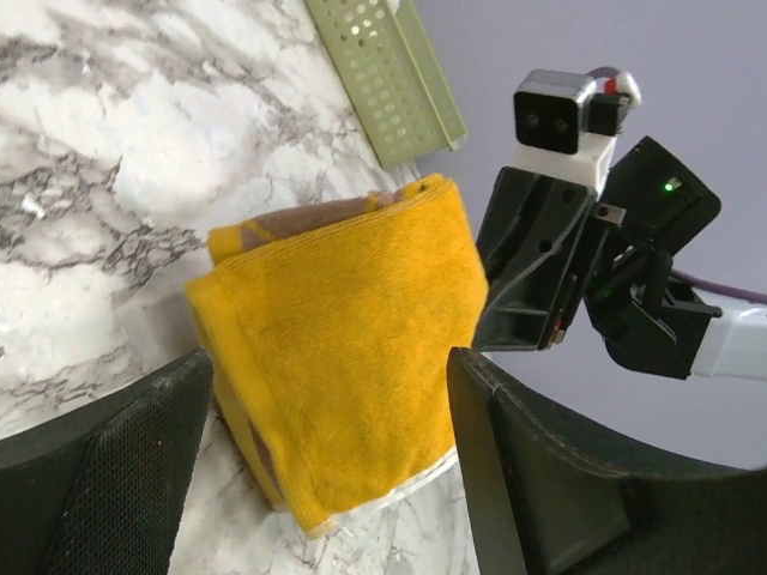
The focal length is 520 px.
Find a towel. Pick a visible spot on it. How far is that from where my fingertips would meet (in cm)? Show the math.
Where the fingertips would meet: at (327, 358), depth ≈ 14.9 cm
Towel: at (339, 296), depth ≈ 21.3 cm
Ahead = object depth - fingertip depth = 21.3 - 14.9 = 6.4 cm
Right of the fingertips ≈ 0.2 cm
Down from the fingertips ≈ -1.7 cm
Total distance = √(ahead² + right² + down²) = √(6.4² + 0.2² + (-1.7)²) = 6.6 cm
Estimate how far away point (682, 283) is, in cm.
39.8
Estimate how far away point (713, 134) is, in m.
0.678
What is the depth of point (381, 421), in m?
0.219
